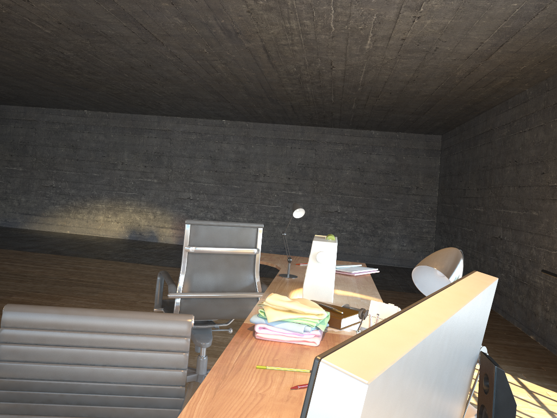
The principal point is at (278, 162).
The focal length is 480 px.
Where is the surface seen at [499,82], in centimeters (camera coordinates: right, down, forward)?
(231, -83, 501)

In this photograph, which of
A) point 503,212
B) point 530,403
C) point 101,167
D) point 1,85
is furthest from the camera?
point 101,167

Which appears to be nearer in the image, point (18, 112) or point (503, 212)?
point (503, 212)

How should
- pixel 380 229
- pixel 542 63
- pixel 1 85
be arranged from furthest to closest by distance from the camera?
pixel 380 229 > pixel 1 85 > pixel 542 63

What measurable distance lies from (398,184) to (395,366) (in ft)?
30.7

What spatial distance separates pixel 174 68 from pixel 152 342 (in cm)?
473

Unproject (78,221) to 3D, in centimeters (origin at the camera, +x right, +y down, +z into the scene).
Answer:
(-418, 123, 1003)

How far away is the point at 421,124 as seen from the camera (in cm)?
817

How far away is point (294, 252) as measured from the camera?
31.1 feet

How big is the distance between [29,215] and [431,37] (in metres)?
9.31

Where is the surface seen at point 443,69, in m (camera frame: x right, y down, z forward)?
(1.61, -0.91, 4.70)

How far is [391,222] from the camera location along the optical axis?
9.32m

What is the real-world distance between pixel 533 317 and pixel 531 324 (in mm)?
93

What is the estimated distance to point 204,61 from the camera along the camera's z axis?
518cm

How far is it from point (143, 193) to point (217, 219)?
1.66m

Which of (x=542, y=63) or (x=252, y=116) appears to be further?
(x=252, y=116)

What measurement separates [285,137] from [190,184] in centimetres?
217

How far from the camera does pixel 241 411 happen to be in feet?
3.35

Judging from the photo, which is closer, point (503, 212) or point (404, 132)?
point (503, 212)

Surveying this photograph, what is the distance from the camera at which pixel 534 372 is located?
364cm

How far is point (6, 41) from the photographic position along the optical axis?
16.5ft

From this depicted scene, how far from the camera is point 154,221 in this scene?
9.85m

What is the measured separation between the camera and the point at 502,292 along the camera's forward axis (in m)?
5.46
